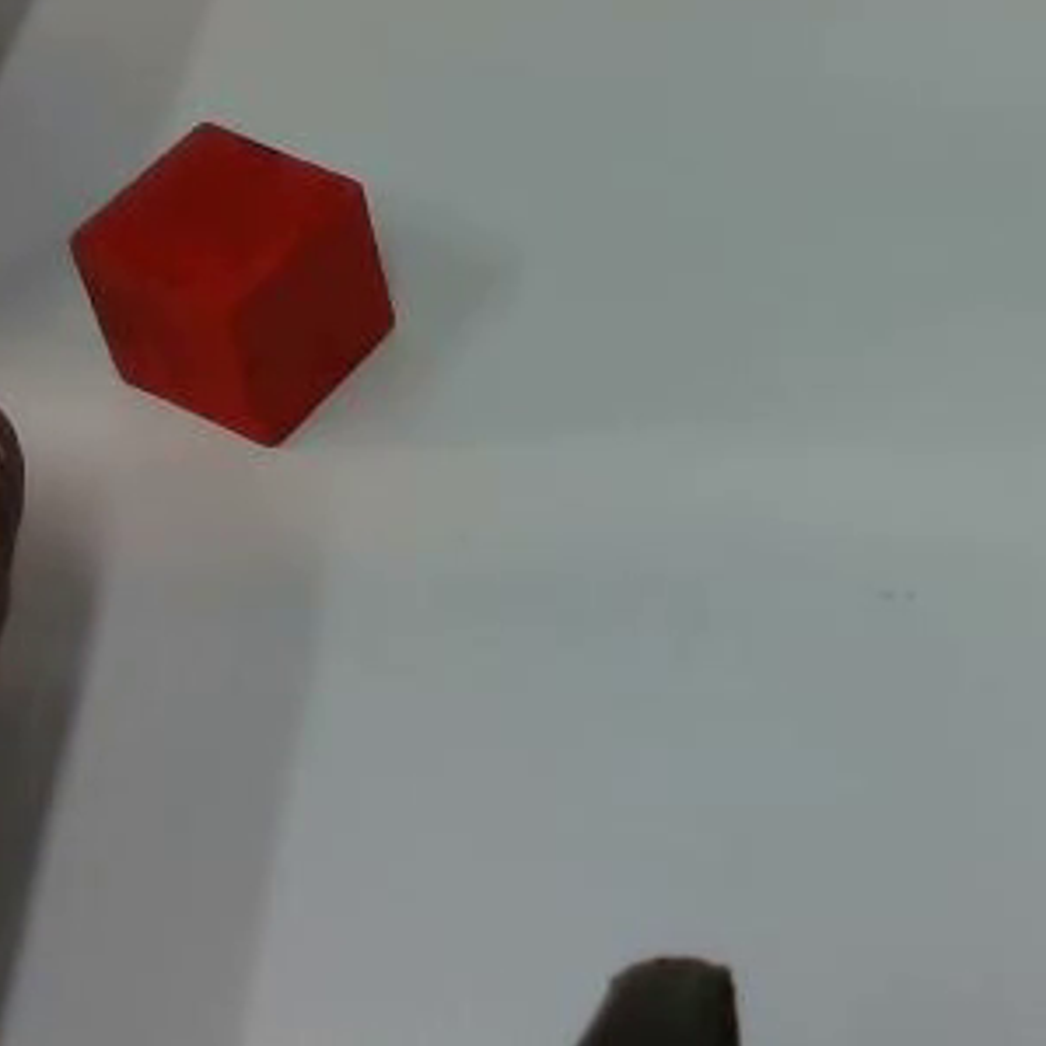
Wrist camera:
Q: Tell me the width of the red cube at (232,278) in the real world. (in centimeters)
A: Approximately 7.5 cm.
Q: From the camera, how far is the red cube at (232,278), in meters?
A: Close to 0.494 m.
